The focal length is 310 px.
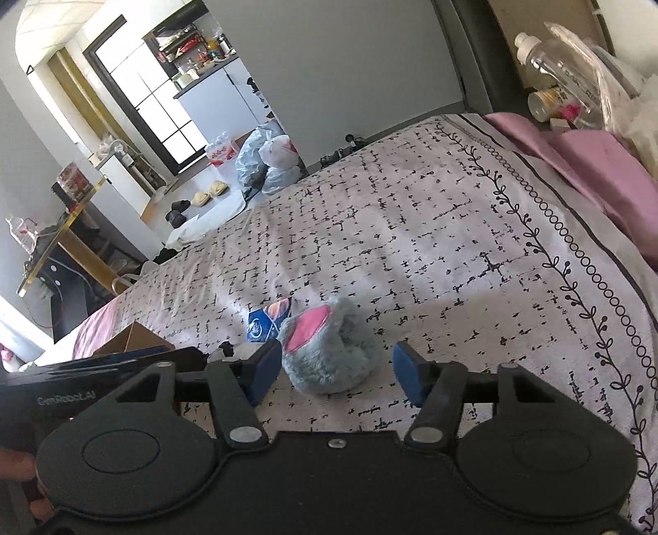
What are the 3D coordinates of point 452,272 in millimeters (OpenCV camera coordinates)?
(131, 5, 308)

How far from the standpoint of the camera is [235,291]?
46.0 cm

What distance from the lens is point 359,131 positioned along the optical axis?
4.772ft

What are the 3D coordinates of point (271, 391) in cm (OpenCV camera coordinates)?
(-6.2, 13.3, 30.9)

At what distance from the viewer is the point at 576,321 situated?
7.84 inches

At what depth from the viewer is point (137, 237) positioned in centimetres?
170.8

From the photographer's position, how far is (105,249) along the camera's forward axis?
140.0cm

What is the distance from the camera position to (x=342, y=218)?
1.509ft

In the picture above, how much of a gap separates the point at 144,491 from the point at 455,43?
1.656 meters

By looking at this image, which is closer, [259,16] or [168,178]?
[259,16]

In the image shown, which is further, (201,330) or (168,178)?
(168,178)

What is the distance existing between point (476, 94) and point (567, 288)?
1410mm

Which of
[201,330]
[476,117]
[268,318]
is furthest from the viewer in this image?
[476,117]

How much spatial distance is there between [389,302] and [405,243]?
8.3cm

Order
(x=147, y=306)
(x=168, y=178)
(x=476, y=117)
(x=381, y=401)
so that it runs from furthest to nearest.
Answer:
1. (x=168, y=178)
2. (x=147, y=306)
3. (x=476, y=117)
4. (x=381, y=401)

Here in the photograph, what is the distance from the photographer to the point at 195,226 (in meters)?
1.867

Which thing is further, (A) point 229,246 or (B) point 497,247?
(A) point 229,246

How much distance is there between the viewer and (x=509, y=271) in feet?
0.890

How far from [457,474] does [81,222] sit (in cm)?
181.2

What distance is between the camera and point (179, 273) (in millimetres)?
595

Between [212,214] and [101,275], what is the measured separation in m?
0.962

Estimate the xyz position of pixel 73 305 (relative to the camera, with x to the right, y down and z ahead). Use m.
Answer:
(-1.234, 0.177, 1.096)

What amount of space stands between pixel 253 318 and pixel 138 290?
47.3 centimetres
